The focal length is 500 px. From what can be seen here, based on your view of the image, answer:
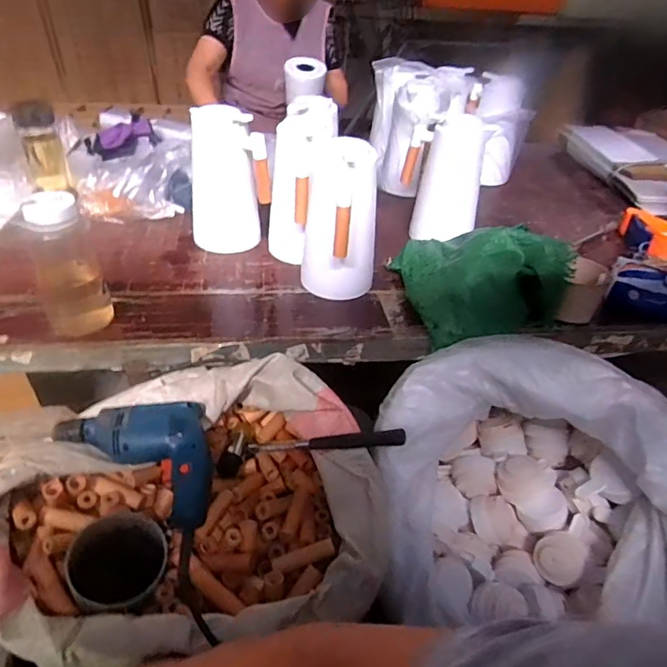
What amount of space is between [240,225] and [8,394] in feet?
1.980

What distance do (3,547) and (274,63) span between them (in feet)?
5.470

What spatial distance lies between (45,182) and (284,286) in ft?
1.695

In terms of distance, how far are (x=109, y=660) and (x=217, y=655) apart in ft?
0.919

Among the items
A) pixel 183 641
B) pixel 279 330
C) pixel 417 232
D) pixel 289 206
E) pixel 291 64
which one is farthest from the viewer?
pixel 291 64

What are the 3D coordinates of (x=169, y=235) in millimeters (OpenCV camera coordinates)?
(-326, -194, 998)

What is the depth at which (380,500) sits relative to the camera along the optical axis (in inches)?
25.39

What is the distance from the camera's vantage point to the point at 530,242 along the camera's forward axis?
829mm

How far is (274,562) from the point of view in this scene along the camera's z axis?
612mm

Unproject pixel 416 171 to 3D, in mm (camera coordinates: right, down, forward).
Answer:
(179, -350, 1083)

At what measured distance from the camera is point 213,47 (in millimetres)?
1590

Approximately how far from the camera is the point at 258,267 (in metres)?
0.955

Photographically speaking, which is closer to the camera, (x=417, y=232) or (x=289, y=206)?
(x=289, y=206)

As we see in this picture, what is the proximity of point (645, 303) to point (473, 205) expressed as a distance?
38.7cm

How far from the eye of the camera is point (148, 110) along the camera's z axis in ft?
6.329

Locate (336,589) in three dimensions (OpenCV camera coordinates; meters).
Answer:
(0.004, 0.280, 0.550)

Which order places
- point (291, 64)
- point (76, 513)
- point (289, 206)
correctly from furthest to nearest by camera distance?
point (291, 64) > point (289, 206) > point (76, 513)

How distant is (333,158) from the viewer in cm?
78.9

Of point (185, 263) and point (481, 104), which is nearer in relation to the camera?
point (185, 263)

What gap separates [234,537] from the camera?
0.623 m

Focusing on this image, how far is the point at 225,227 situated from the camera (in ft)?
3.177

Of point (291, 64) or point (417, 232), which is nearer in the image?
point (417, 232)

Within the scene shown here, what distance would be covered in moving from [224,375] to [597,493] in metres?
0.604
